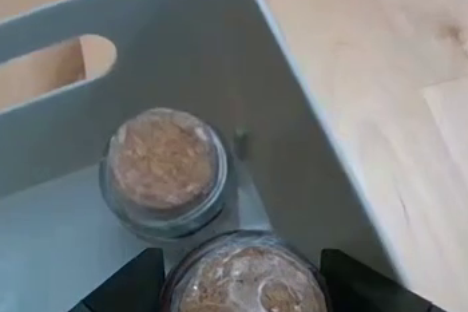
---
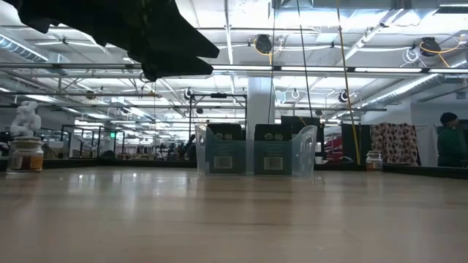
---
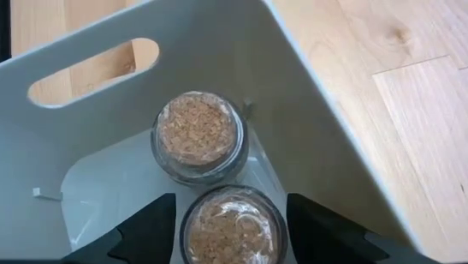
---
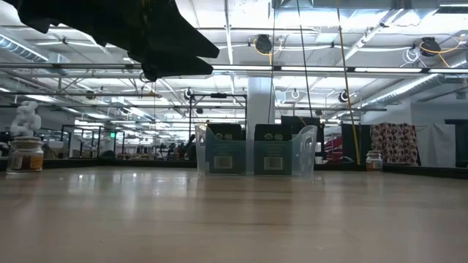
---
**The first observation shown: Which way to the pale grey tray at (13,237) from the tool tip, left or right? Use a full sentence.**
For alignment with the pale grey tray at (13,237), the direction of travel is left.

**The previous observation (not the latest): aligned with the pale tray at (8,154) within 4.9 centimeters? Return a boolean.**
False

